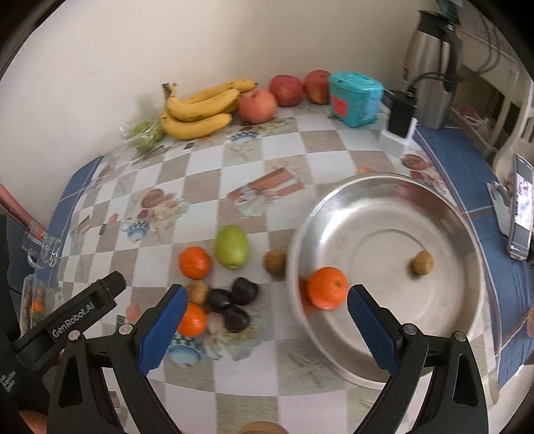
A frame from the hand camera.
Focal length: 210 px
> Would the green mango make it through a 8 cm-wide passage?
yep
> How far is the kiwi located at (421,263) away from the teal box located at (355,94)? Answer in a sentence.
Going straight from the kiwi to the teal box covers 26.6 cm.
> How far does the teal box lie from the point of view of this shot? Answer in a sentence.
In camera coordinates, the teal box has a depth of 25.3 cm.
